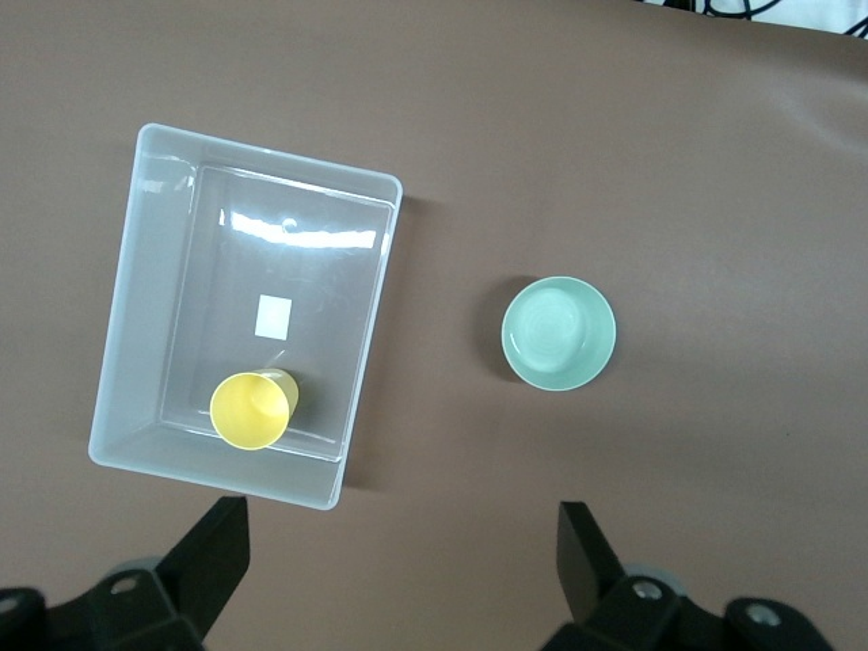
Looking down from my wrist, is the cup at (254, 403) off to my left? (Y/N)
Y
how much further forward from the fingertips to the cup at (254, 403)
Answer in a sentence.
The along-axis distance from the fingertips to the cup at (254, 403) works out to 39.2 cm.
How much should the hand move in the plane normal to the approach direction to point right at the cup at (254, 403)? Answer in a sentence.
The sideways and vertical offset from the gripper's axis to the cup at (254, 403) is 18.7 cm left and 4.9 cm down.
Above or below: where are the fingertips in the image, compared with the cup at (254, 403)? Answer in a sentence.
The fingertips appear below the cup at (254, 403) in the image.
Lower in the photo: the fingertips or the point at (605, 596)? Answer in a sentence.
In the photo, the point at (605, 596) appears lower than the fingertips.
